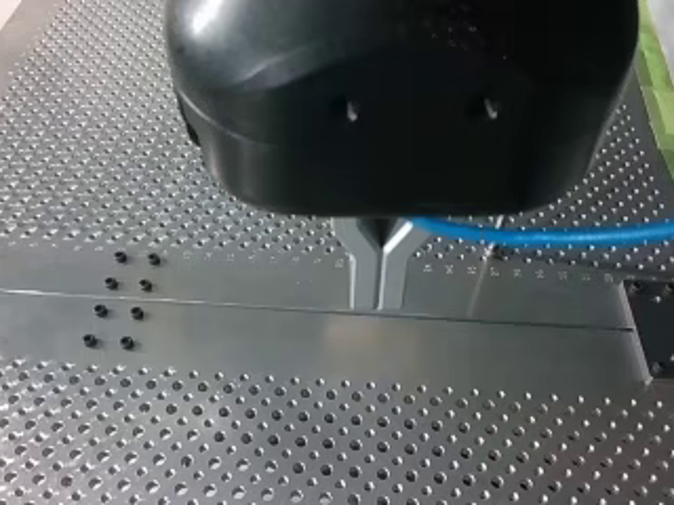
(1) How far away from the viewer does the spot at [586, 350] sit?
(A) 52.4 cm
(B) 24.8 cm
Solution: (A)
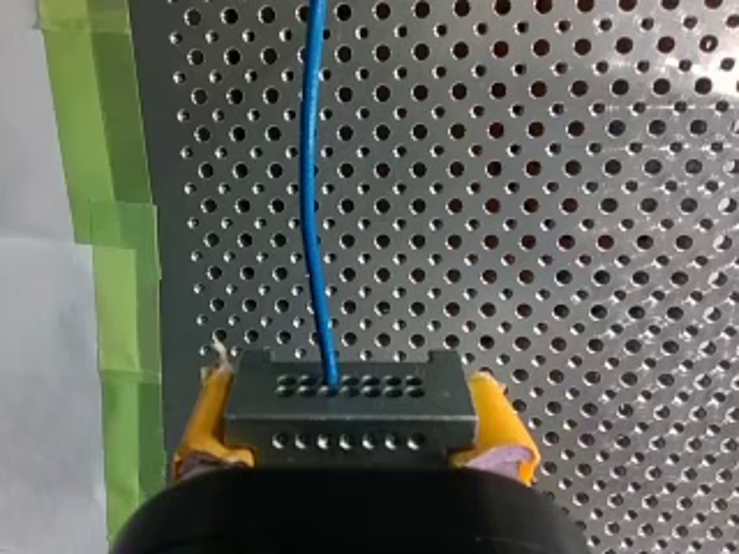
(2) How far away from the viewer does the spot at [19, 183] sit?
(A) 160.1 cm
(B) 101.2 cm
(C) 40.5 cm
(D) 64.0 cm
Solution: (C)
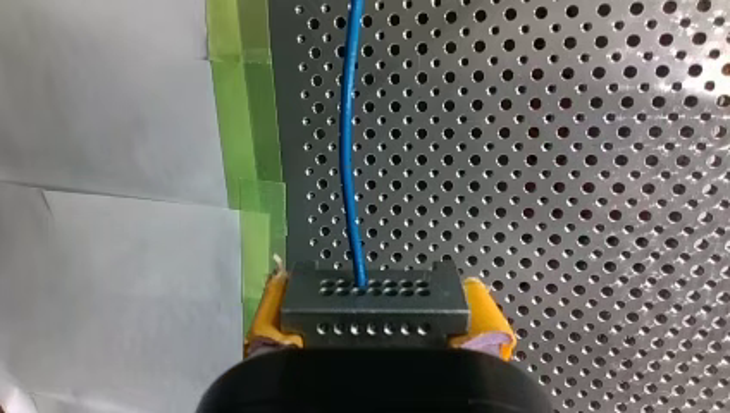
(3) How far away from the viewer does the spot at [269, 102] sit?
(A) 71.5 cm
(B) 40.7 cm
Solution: (B)
